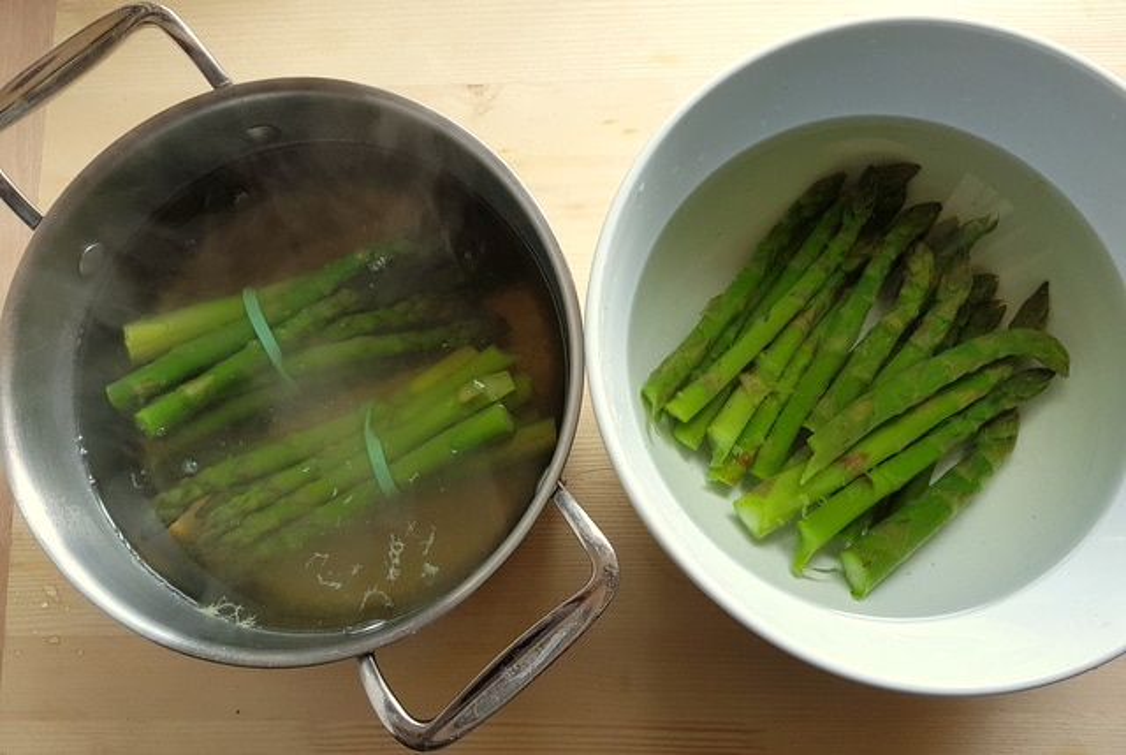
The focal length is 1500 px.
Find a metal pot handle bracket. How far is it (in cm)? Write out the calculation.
Position in the image: (514, 655)
Edges: (398, 740), (616, 557)
Apparent size = √((616 - 398)² + (740 - 557)²) = 285 px
True size ≈ 11.0 cm
Depth = focal length · true size / apparent size = 1500 · 11.0 / 285 = 57.9 cm
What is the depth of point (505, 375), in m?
0.674
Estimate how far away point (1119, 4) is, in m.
0.713
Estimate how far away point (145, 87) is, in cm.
73.6
